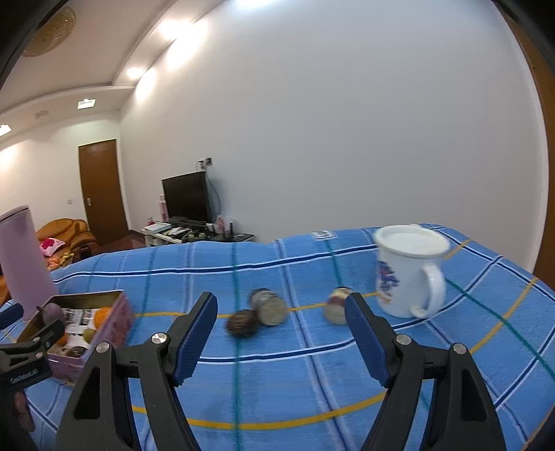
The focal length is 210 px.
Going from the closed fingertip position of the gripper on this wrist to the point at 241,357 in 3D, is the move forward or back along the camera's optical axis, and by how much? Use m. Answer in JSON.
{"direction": "forward", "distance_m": 0.068}

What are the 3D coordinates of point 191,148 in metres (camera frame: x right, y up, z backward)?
(-0.850, 0.866, -1.782)

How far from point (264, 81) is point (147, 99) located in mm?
2166

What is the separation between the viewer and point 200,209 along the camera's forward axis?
5.690 ft

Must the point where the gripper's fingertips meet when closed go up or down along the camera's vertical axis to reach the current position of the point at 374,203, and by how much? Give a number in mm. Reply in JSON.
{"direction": "up", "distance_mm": 232}

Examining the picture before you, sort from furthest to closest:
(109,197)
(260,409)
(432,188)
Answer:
(109,197)
(432,188)
(260,409)

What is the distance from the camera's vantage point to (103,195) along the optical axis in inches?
117.79

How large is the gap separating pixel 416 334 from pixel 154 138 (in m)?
2.990

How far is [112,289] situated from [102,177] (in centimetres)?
427.3

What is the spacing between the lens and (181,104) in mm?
1698

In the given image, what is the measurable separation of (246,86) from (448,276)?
1629 millimetres

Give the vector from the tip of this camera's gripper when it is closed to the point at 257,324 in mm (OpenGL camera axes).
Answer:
(-28, -61, -102)

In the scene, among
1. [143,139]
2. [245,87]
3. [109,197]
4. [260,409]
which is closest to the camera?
[260,409]

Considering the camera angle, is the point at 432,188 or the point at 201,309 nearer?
the point at 201,309

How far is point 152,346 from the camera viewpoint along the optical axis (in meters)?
0.066

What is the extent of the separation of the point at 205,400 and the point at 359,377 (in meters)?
0.141

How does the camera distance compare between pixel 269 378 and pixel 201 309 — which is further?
pixel 269 378

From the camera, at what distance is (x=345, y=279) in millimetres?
306

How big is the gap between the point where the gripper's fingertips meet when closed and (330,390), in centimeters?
10.8

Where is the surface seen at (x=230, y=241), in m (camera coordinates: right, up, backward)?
(-0.365, -0.015, -1.518)

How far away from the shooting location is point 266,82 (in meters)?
1.164

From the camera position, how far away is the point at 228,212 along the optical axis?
1.724 metres

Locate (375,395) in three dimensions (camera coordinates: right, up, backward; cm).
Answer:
(8.1, -13.3, -13.2)

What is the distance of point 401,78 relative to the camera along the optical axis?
2.402ft

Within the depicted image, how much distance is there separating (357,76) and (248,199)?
1134 millimetres

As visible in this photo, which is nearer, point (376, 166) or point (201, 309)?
point (201, 309)

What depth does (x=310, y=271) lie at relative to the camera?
31.3 centimetres
